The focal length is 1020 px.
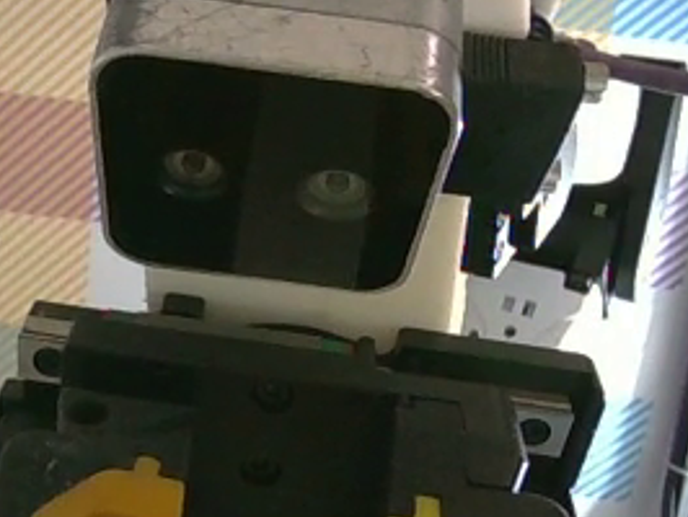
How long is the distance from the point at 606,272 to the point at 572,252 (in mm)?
20

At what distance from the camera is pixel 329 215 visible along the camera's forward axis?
0.138 m

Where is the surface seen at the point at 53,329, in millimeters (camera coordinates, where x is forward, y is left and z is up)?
(166, 49, -12)

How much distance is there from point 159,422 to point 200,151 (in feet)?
0.154

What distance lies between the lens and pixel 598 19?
0.719 m

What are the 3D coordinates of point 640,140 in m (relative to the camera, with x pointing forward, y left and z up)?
(0.487, -0.136, 0.054)

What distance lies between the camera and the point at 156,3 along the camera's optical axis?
0.382 feet

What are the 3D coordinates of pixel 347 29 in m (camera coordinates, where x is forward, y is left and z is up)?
(0.118, 0.000, 0.026)

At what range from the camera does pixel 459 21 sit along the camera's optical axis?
12.4 centimetres

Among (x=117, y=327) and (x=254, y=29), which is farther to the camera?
(x=117, y=327)

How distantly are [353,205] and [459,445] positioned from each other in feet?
0.135

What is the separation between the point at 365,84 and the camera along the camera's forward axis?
0.117 metres

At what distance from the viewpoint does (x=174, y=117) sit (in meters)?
0.123

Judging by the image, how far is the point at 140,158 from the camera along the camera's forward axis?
0.424ft

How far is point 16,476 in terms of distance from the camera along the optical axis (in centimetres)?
13.5

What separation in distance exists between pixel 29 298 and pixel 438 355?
63.2 centimetres

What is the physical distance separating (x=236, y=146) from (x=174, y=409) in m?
0.049

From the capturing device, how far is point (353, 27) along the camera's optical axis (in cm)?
11.9

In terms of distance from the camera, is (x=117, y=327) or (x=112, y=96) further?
(x=117, y=327)
